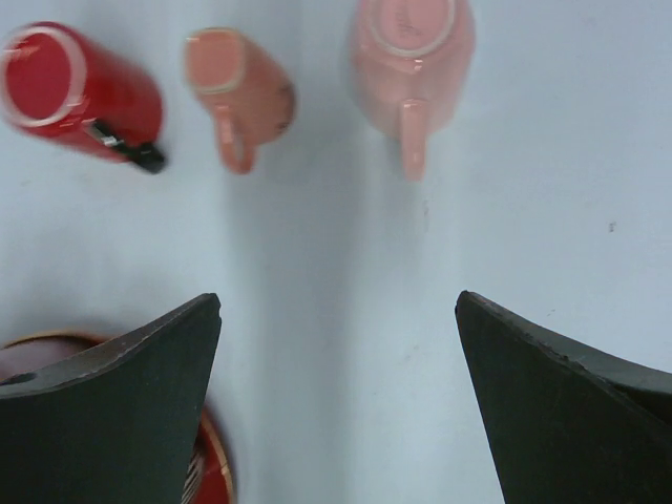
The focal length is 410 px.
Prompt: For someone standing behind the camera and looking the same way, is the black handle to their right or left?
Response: left

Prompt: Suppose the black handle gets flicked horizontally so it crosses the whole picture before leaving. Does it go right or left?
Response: right

